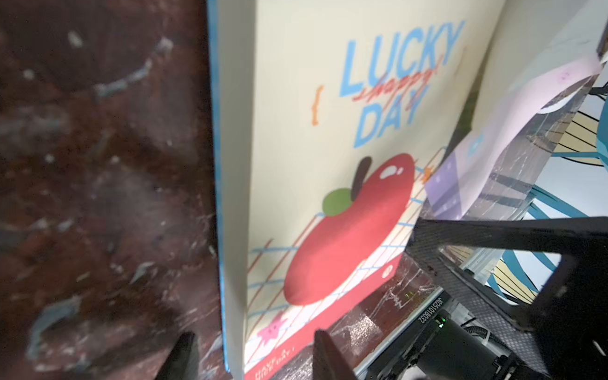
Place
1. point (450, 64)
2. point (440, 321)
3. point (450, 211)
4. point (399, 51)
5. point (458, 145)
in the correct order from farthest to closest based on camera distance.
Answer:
point (440, 321)
point (450, 211)
point (458, 145)
point (450, 64)
point (399, 51)

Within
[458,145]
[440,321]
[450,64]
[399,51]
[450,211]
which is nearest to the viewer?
[399,51]

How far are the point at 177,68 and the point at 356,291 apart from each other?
118 mm

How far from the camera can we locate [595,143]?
50.0cm

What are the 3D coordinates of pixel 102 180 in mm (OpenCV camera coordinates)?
(-40, -2, 56)

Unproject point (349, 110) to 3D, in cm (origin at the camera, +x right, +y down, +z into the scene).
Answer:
(0.9, -1.7, 7.1)

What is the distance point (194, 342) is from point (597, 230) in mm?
157

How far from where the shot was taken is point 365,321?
9.38 inches

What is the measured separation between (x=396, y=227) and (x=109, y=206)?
108 mm

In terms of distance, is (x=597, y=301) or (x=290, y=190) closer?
(x=290, y=190)

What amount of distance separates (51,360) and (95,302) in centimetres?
1.7

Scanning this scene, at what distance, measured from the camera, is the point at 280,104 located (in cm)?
5.5

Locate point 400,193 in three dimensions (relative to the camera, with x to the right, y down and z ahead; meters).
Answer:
(0.033, 0.001, 0.119)

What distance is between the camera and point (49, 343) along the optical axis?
0.065 metres

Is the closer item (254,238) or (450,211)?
(254,238)

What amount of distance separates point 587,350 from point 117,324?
0.183 m

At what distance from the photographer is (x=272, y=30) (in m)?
0.046

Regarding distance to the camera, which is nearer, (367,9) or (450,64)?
(367,9)

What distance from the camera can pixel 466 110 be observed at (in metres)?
0.120

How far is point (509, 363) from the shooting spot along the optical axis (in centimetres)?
35.0

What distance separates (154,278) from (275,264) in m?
0.032

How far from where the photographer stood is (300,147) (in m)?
0.066

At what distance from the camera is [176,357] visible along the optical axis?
7.9 centimetres
